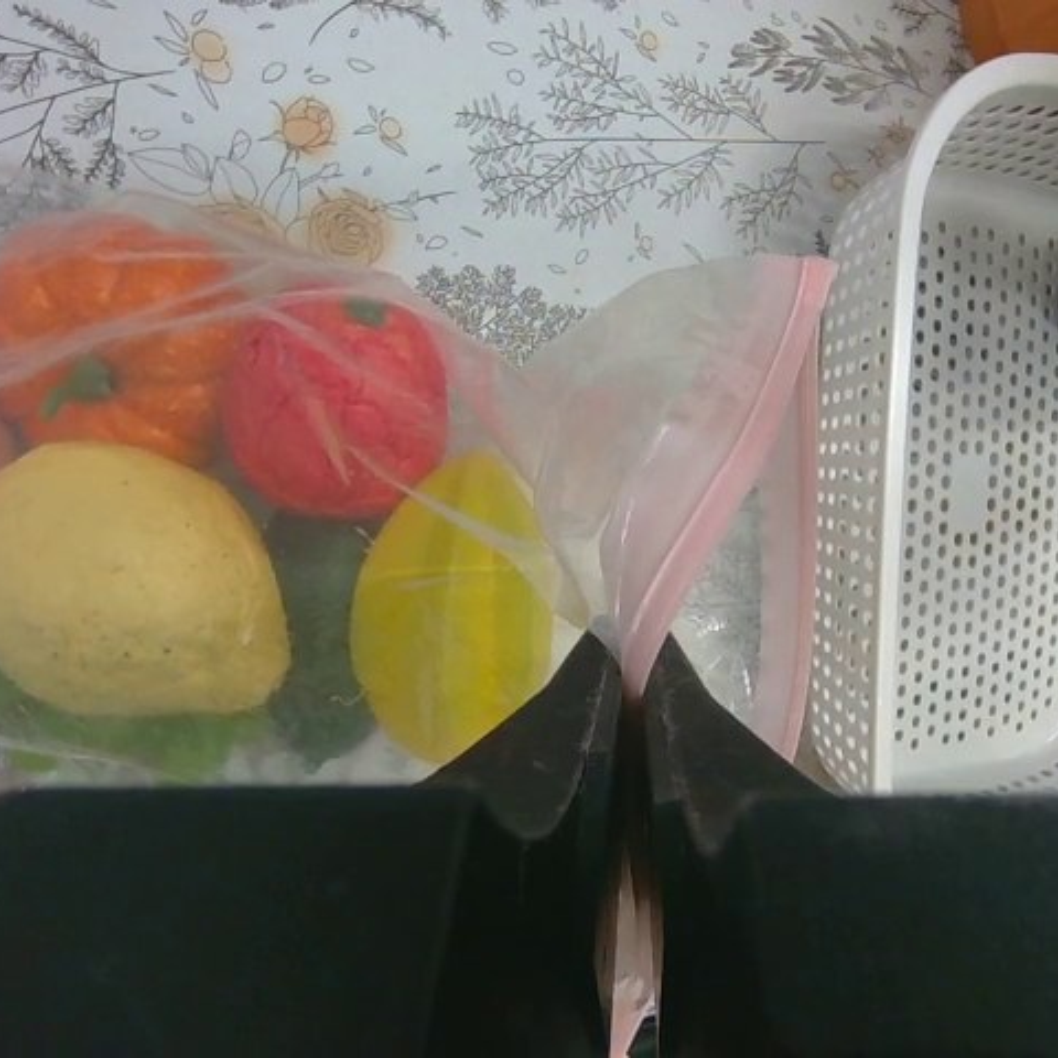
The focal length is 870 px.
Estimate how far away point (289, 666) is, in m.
0.253
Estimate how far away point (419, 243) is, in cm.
33.1
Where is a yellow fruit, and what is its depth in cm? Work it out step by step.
Pixel: (115, 578)
Edges: (120, 446), (120, 715)
Size in the image = 715 - 446 = 269 px
True size ≈ 7.2 cm
Distance = focal length * true size / size in the image = 870 * 7.2 / 269 = 23.3 cm
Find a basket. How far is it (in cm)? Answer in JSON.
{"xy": [1045, 497], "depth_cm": 46.9}
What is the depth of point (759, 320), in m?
0.163
